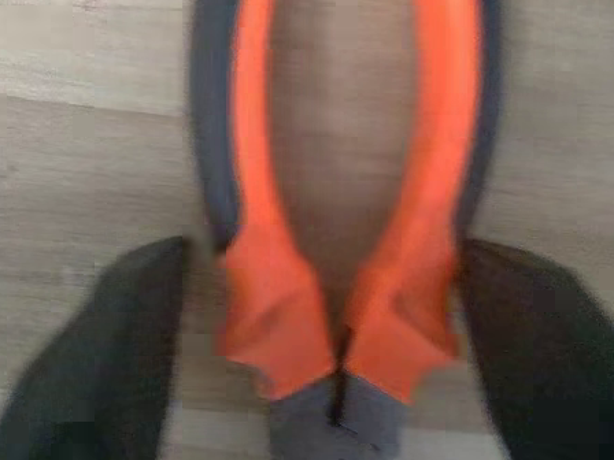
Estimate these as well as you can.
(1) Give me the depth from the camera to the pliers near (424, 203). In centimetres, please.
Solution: 9.3 cm
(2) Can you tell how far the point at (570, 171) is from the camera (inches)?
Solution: 4.2 in
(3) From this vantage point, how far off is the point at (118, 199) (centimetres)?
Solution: 9.9 cm
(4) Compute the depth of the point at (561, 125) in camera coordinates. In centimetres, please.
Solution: 10.4 cm
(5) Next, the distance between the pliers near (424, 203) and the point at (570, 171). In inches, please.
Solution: 1.4 in
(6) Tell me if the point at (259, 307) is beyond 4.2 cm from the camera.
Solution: yes
